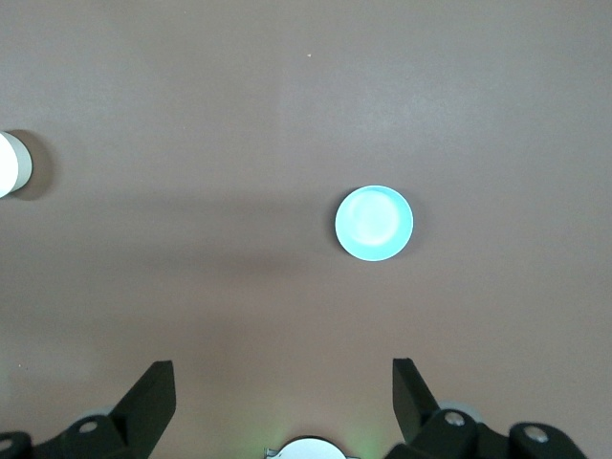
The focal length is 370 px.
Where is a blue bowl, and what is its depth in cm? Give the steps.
Location: (375, 222)
Edge pixels: (336, 223), (412, 223)
Apparent size = 412 - 336 = 76 px
True size ≈ 12.1 cm
Distance from the camera = focal length · true size / apparent size = 370 · 12.1 / 76 = 58.9 cm
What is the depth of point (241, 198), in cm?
62.7
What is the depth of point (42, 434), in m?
0.769
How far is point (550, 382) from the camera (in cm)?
66.4
